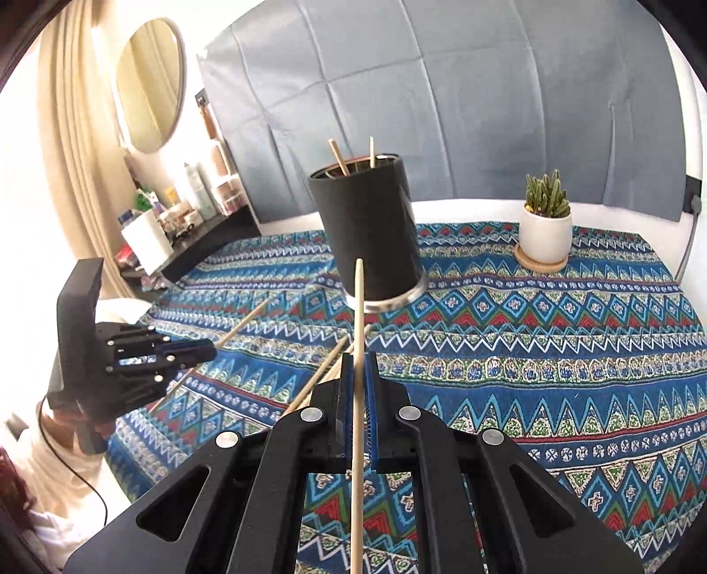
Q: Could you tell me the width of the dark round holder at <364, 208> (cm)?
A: The width across the dark round holder at <364, 208> works out to 10 centimetres.
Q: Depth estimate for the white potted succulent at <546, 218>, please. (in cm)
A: The white potted succulent at <546, 218> appears at a camera distance of 25 centimetres.
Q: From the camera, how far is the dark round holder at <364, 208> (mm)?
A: The dark round holder at <364, 208> lies at roughly 257 millimetres from the camera.
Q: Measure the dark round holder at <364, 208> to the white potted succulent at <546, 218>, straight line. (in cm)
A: The white potted succulent at <546, 218> lies at a distance from the dark round holder at <364, 208> of about 22 centimetres.
